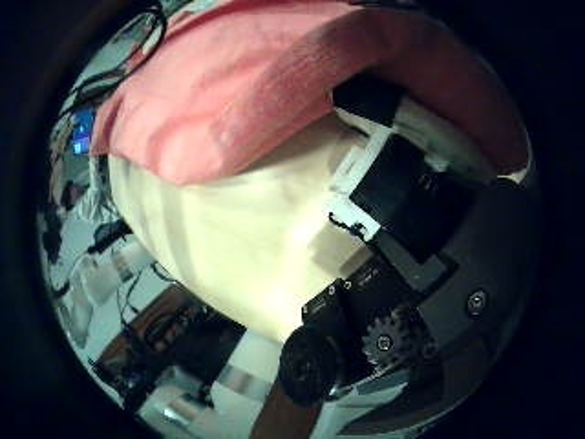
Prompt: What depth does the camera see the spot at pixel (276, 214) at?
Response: I'd estimate 10.0 centimeters.

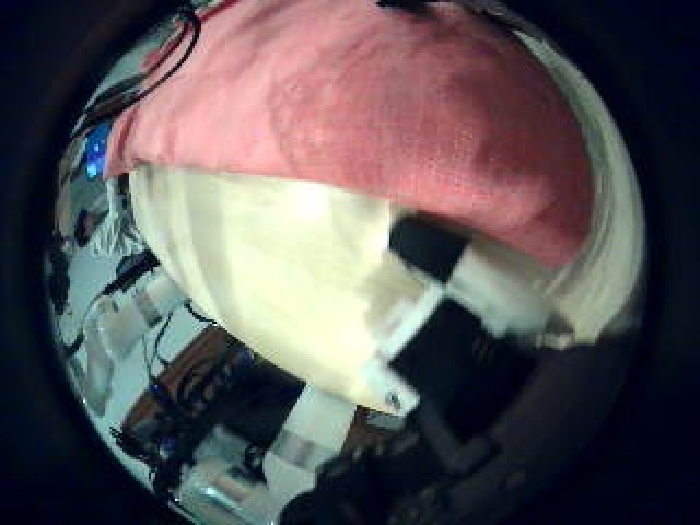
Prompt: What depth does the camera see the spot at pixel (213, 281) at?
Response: I'd estimate 15.7 centimeters.

